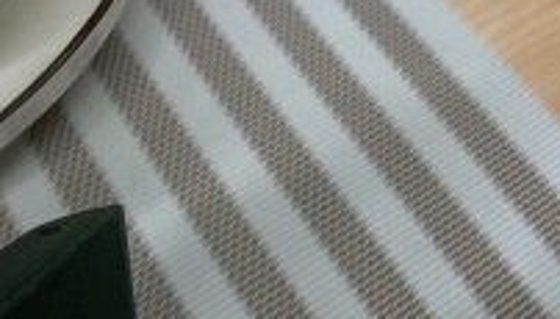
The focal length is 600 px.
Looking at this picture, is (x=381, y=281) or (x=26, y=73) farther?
(x=26, y=73)

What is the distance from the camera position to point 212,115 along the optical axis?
6.29 inches

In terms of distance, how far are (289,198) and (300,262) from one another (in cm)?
1.7

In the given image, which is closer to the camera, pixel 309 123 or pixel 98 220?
pixel 98 220

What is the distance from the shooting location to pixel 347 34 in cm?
16.9

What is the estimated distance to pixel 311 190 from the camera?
0.487 ft

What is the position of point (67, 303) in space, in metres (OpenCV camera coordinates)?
(-0.025, 0.017, 0.074)

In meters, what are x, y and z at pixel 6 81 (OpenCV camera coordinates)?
(-0.065, -0.018, 0.158)

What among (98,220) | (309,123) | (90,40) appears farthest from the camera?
(309,123)

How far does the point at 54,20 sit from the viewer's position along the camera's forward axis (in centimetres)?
16.3

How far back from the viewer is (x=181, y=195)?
15.0cm

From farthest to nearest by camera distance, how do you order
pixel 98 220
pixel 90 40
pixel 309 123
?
pixel 309 123 > pixel 90 40 > pixel 98 220

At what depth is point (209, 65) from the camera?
0.548 feet

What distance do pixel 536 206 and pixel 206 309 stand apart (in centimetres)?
8.4

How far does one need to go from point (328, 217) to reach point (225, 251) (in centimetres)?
2.5

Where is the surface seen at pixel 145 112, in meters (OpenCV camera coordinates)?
(-0.034, -0.012, 0.161)

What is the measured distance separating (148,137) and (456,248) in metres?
0.08

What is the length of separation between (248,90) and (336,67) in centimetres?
2.5

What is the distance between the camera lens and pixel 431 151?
15.1cm

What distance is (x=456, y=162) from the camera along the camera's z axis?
0.15m

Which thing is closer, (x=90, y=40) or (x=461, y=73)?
(x=90, y=40)

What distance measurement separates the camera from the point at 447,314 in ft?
0.43
